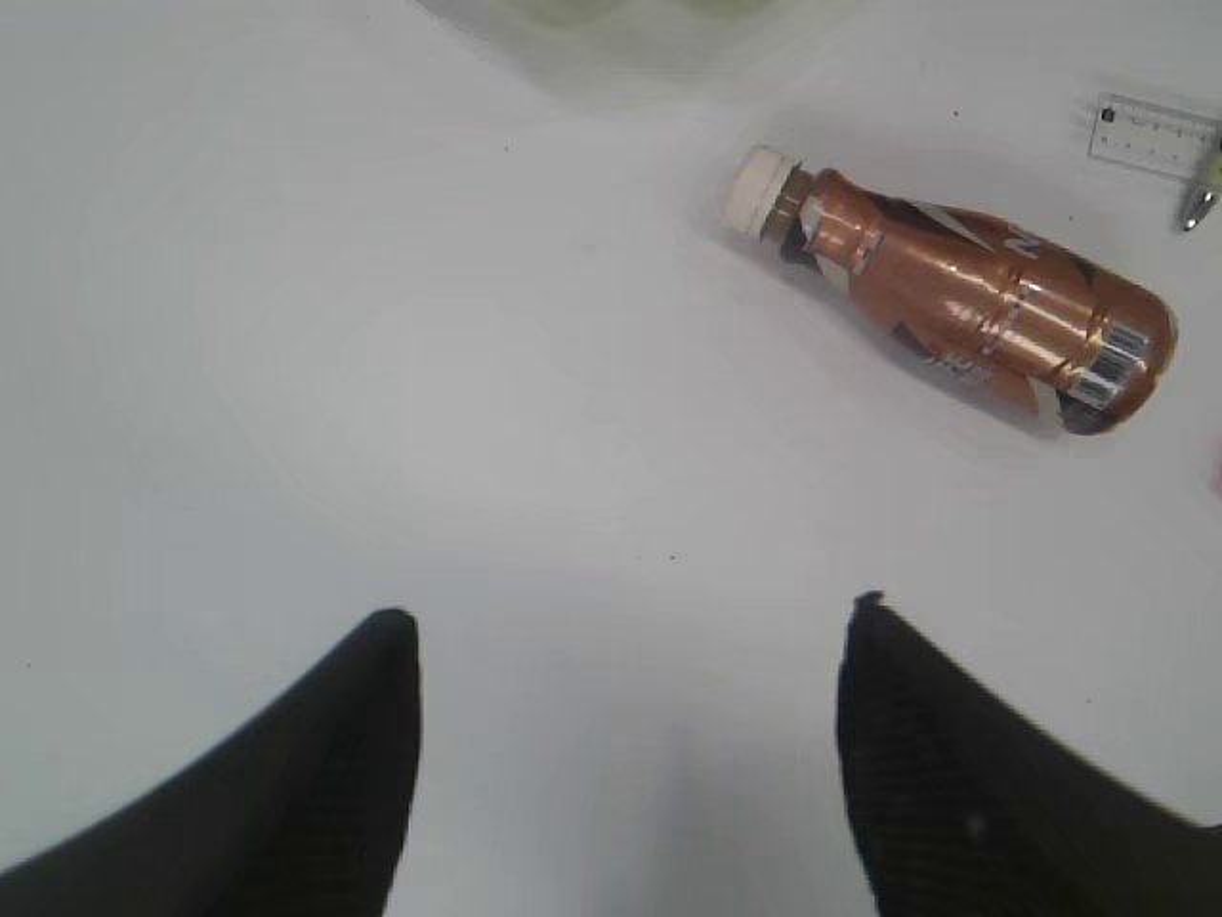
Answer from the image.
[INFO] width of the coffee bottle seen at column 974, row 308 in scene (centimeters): 5
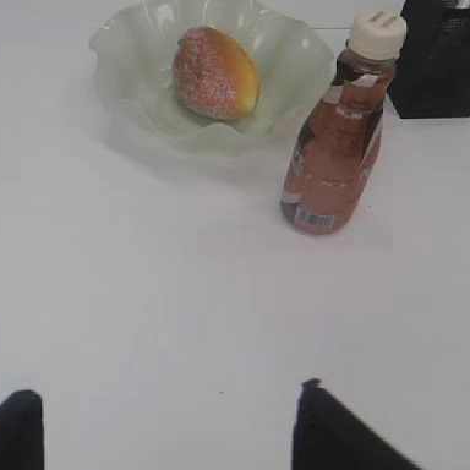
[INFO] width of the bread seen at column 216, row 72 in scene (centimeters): 8
